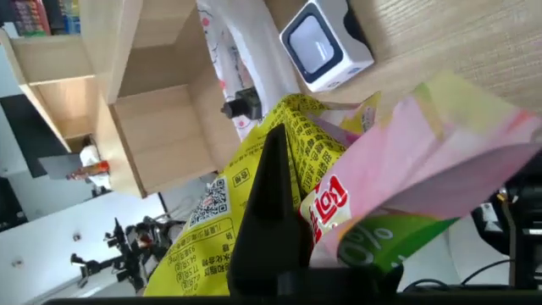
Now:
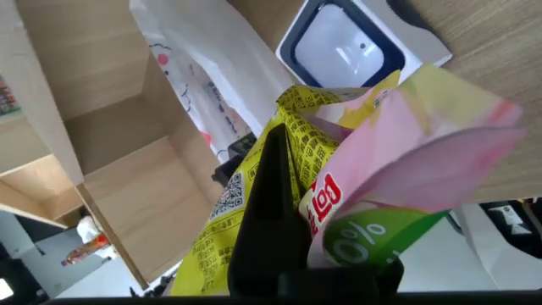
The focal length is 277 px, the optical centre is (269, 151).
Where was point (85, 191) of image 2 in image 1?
[113, 110]
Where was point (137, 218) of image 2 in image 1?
[149, 142]
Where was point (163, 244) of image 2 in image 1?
[164, 168]
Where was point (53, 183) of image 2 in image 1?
[73, 106]
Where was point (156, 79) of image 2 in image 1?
[191, 35]
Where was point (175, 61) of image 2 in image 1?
[213, 25]
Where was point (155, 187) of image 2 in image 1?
[167, 123]
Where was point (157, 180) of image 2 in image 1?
[170, 118]
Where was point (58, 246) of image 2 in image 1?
[59, 166]
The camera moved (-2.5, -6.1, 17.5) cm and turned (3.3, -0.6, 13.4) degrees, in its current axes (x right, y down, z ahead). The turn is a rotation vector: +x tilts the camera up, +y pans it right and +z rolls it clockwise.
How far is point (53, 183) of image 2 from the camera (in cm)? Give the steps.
Match in image 1: (73, 106)
Lens distortion: small
Without the rotation = (73, 106) rotated by (-3.3, 0.6, -13.4) degrees = (75, 168)
Disparity in x = 75 - 53 = 22 px
Pixels from centre = 75 - 269 = -194 px
Depth = (focal length · move right - pixels from centre · move ahead) / disparity = (277 · (-2.5) - (-194) · 17.5) / 22 = (-692.5 - (-3395)) / 22 = 2702.5 / 22 = 122.8 cm
